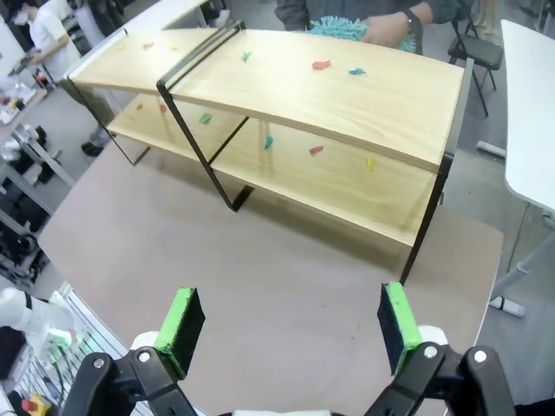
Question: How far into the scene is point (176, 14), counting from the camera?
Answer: 1.61 metres.

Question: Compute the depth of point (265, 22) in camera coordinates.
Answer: 2.72 metres.

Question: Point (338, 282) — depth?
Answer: 0.58 metres.

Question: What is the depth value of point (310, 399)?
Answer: 0.48 metres.

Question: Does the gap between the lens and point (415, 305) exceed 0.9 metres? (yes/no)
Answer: No.

